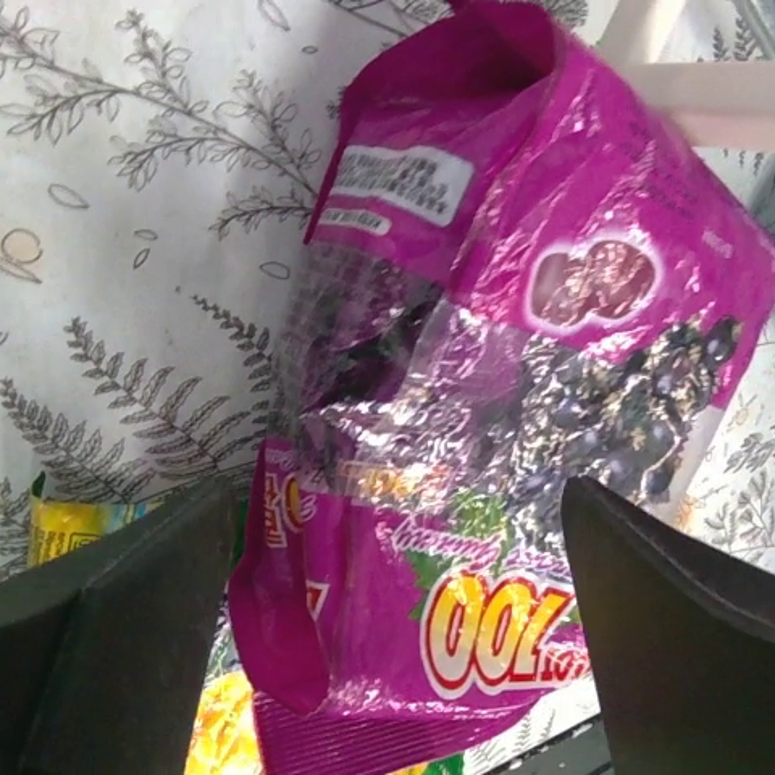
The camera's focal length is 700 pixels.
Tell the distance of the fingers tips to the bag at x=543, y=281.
2.1 inches
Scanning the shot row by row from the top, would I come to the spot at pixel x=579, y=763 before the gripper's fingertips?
no
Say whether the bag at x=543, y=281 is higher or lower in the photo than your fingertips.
higher
